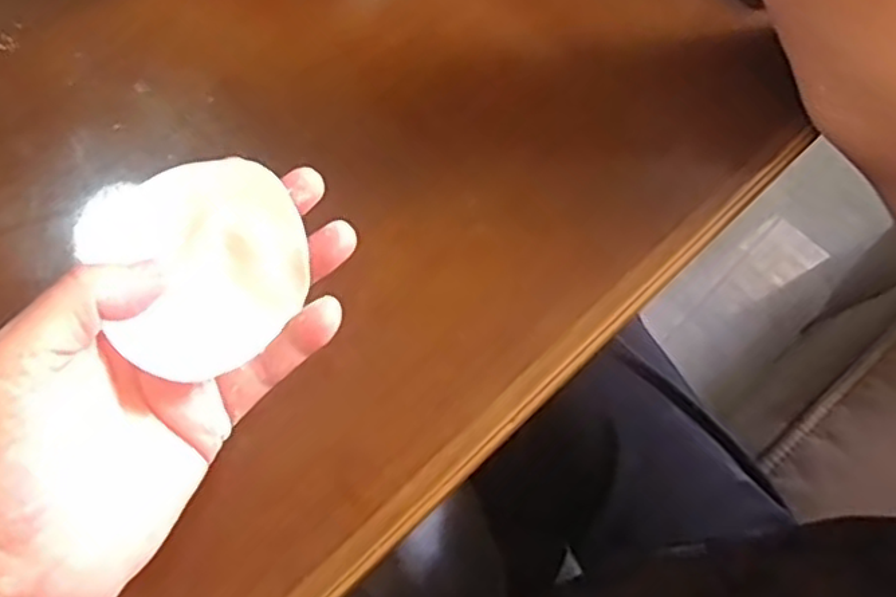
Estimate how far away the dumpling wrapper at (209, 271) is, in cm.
26.8
